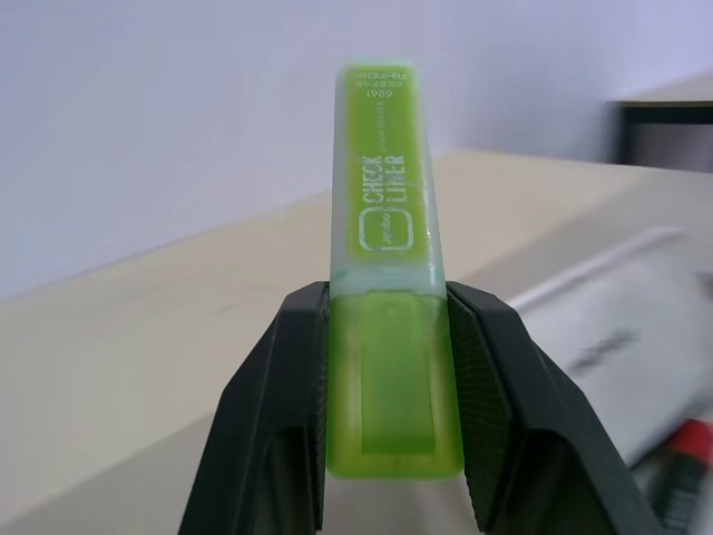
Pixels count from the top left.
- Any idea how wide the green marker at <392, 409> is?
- I'd say 2.3 cm.
